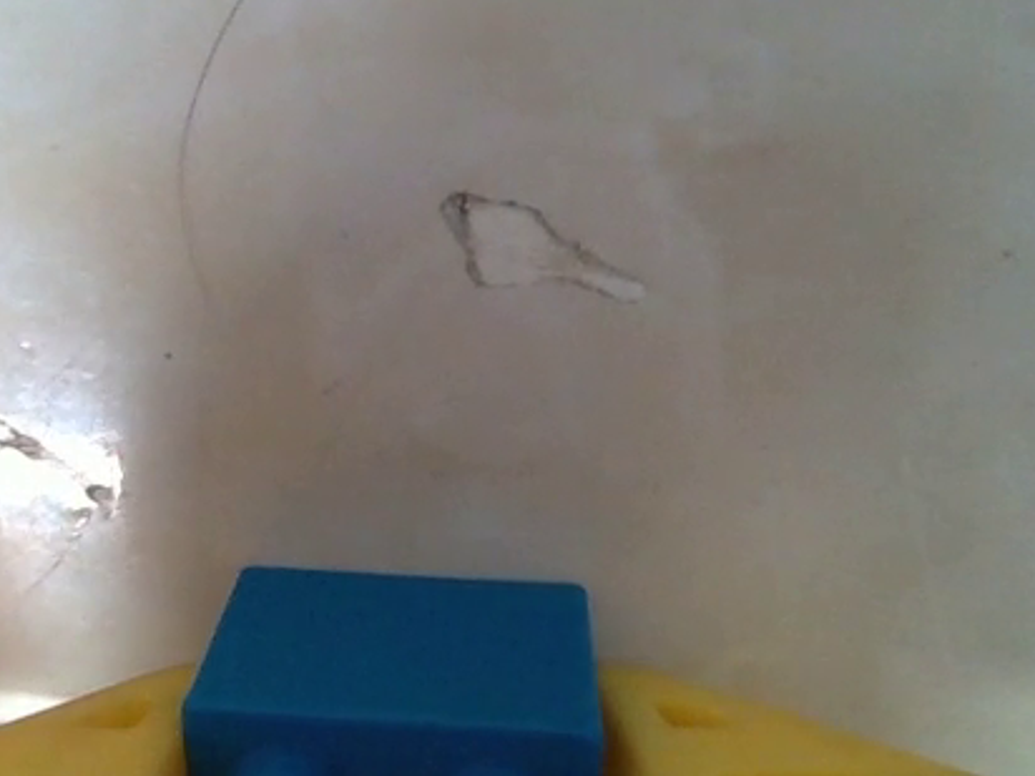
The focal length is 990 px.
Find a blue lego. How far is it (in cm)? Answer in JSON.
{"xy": [393, 732], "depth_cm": 7.3}
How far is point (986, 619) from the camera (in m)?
0.09
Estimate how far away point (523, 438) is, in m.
0.08
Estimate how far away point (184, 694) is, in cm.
8.2
